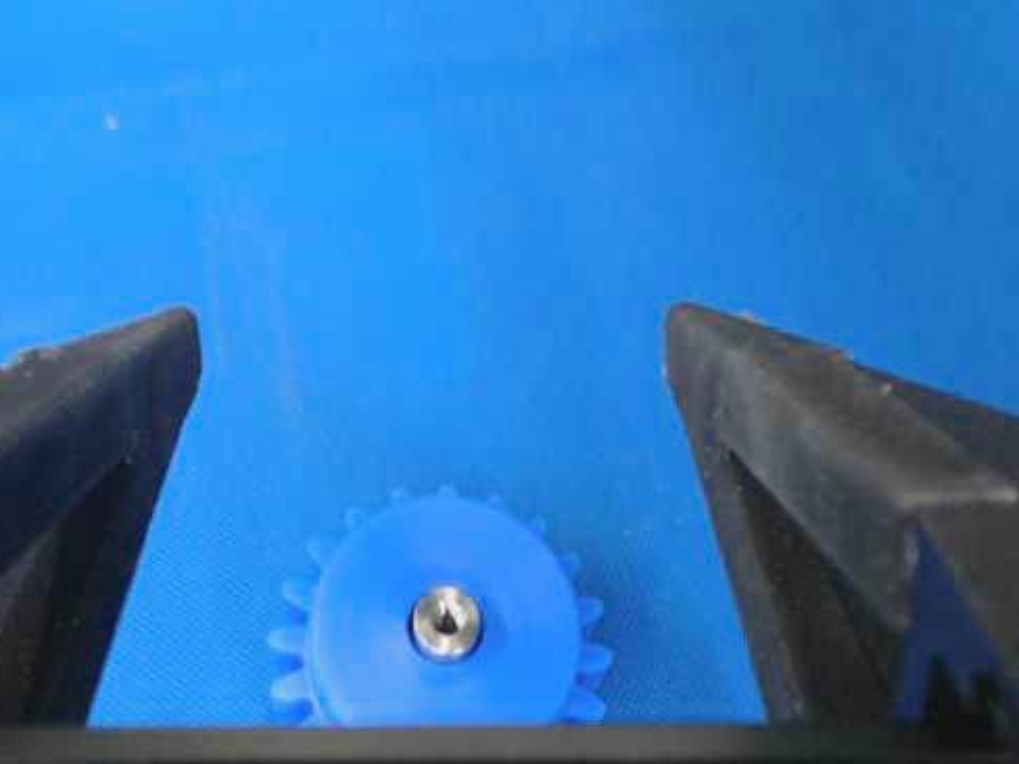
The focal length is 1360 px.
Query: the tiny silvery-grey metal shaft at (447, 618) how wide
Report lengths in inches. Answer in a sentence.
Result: Side to side, the width of the tiny silvery-grey metal shaft at (447, 618) is about 0.5 in.
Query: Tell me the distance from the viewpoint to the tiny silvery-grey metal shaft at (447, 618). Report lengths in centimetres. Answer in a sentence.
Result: Relative to the camera, the tiny silvery-grey metal shaft at (447, 618) sits at a depth of 23.8 cm.
